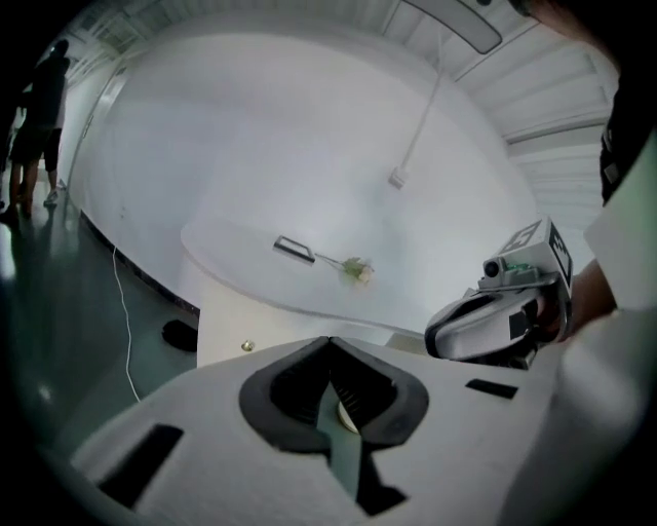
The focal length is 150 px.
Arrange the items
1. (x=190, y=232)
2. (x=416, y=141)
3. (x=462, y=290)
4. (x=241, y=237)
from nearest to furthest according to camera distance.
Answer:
1. (x=190, y=232)
2. (x=241, y=237)
3. (x=416, y=141)
4. (x=462, y=290)

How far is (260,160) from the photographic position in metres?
0.70

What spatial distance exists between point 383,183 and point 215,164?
95.6 cm

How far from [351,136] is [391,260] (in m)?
0.76

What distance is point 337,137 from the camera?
70.8 centimetres

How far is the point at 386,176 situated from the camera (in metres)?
0.79

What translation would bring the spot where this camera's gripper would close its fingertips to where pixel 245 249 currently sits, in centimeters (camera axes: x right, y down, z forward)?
(-21.0, -8.5, 24.5)

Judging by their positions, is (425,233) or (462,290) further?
(462,290)

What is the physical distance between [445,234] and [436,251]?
13.1cm

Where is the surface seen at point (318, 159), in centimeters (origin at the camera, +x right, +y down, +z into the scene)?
(-4.9, -53.9, 72.9)

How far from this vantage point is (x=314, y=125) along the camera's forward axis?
2.233ft

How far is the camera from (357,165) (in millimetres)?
756

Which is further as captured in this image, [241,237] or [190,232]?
[241,237]

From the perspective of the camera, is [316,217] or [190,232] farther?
[316,217]

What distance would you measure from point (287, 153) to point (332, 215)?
0.41m

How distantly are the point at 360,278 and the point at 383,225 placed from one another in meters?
0.38

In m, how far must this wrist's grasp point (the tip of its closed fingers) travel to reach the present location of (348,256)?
0.76

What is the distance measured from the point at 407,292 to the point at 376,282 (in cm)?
25.9

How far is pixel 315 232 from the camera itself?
81.4 centimetres

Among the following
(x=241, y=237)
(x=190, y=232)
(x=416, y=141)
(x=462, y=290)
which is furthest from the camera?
(x=462, y=290)

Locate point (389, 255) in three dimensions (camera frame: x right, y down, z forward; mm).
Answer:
(369, -39, 892)

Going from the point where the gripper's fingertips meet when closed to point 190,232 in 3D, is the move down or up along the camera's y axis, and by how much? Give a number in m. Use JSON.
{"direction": "up", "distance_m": 0.115}

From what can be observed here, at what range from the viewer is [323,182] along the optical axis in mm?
760

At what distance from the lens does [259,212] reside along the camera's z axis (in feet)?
2.48

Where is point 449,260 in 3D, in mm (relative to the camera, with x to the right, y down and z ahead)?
(881, -10, 960)

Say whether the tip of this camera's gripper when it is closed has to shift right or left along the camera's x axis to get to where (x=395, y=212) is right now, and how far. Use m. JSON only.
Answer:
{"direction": "right", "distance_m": 0.386}

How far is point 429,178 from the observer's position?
0.81m
